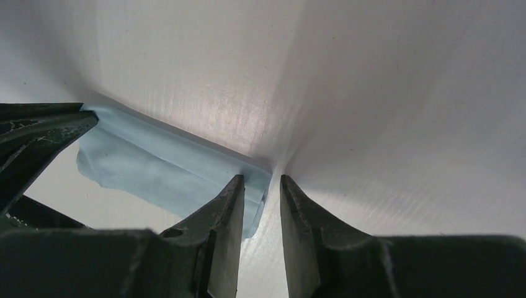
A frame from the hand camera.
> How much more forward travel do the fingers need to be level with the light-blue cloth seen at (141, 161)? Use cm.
2.4
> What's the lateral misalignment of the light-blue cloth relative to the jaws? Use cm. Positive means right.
-8.0
